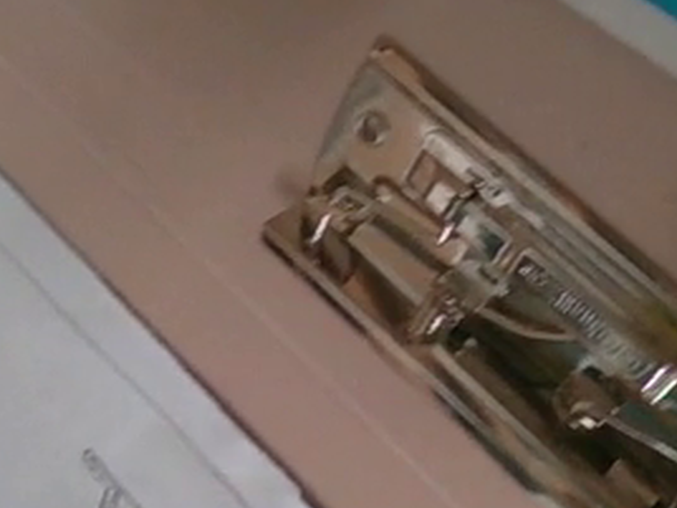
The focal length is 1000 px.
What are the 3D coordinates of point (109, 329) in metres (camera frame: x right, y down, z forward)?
(-0.047, 0.016, 0.204)

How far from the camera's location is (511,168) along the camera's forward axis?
146 millimetres

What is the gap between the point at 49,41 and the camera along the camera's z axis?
0.197 meters

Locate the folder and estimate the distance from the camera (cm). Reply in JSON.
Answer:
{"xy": [175, 77], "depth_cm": 18.0}

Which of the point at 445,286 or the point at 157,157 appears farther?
the point at 157,157

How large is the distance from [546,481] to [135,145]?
0.316ft

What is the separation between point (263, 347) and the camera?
182mm

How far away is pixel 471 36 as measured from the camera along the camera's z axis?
0.477 ft

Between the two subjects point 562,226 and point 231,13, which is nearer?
point 562,226

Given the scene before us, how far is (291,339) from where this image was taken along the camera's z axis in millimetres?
177

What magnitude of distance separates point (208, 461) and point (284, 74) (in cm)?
7.8

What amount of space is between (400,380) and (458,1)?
0.060m

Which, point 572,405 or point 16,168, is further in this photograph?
point 16,168

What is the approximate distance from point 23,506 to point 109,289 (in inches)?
2.88

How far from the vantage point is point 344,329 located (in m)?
0.170

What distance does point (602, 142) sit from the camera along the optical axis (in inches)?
5.41

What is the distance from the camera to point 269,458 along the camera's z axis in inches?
7.33

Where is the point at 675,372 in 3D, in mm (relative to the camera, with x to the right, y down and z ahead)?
(47, 16, 137)
